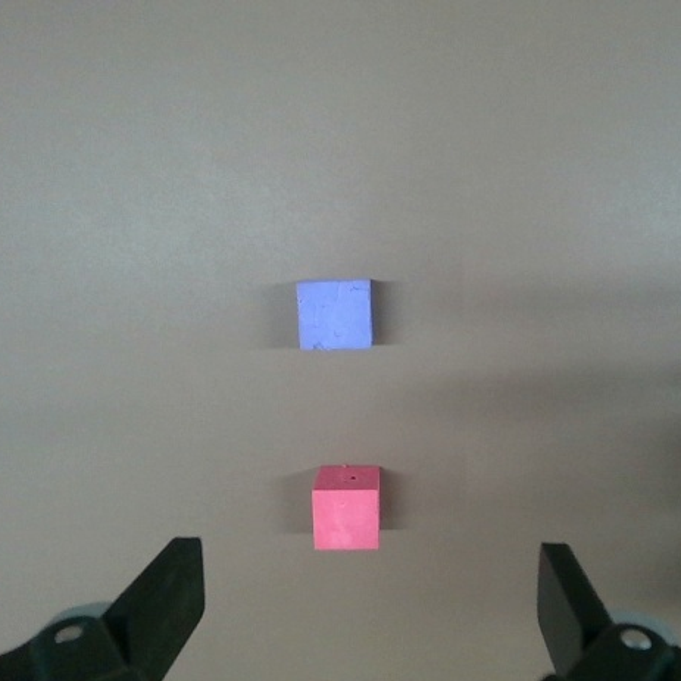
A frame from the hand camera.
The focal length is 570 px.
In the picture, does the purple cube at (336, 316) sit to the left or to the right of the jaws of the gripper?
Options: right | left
left
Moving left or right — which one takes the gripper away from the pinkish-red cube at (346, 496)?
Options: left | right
right
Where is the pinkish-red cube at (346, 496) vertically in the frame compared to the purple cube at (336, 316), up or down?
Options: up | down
down
